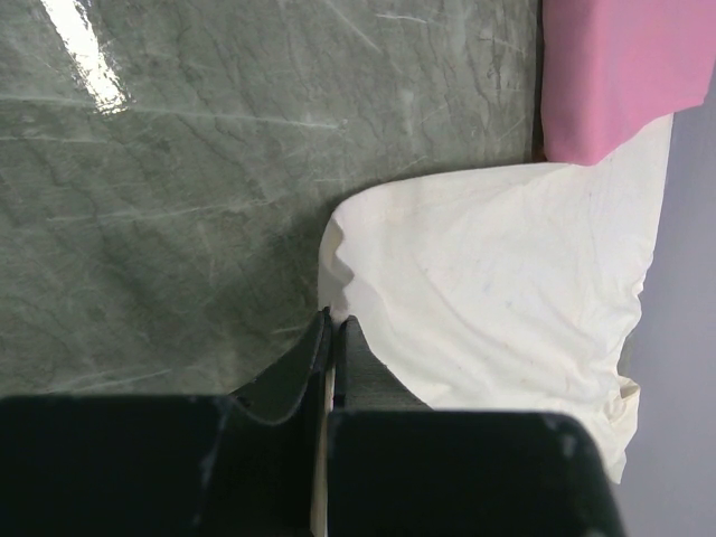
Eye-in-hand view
Query: Compute the depth of point x=681, y=210 in camera coordinates. Use centimeters. Leave out the unit.
Result: 46.9
Query: If I'm looking through this camera, how far away is point x=57, y=151? Use centimeters. Leave out the unit.
Result: 13.9
Query: Point x=606, y=153 or point x=170, y=137: which one is farther away from the camera?
Result: point x=606, y=153
